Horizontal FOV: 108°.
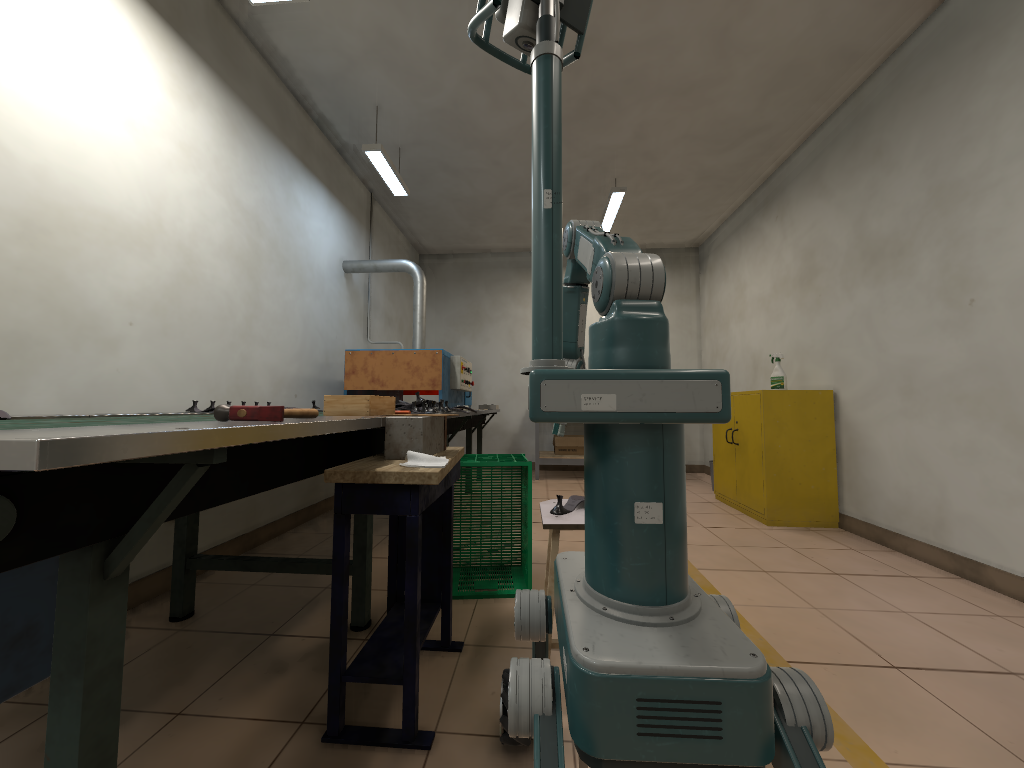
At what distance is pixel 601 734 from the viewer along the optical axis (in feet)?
1.514

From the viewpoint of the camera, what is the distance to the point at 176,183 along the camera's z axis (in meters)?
1.618

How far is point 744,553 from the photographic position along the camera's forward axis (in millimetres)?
2005

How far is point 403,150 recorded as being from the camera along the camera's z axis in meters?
2.890

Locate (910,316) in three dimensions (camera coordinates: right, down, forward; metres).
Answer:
(2.106, -0.357, 1.977)

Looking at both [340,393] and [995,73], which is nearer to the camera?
[995,73]

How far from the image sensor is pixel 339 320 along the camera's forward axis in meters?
2.935

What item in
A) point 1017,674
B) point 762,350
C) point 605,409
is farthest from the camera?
point 762,350

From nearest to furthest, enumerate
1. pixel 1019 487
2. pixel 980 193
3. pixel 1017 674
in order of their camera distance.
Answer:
pixel 1017 674 → pixel 1019 487 → pixel 980 193

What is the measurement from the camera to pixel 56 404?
1216 millimetres

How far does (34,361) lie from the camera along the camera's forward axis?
3.816ft

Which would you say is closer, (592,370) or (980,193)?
(592,370)

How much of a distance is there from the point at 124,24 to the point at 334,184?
146.2cm

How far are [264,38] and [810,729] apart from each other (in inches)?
128.24

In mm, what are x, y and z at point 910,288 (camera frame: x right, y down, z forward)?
(2106, -505, 1977)

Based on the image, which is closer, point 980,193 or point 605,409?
point 605,409

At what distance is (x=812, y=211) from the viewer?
2688 millimetres

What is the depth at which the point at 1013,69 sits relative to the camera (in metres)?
1.548

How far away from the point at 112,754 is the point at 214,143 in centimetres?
228.6

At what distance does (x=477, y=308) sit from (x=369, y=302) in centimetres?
162.5

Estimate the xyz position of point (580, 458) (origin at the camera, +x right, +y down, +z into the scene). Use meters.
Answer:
(0.727, 0.790, 3.970)

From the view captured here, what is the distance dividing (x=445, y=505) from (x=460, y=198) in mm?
3189

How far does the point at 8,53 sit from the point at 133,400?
43.12 inches
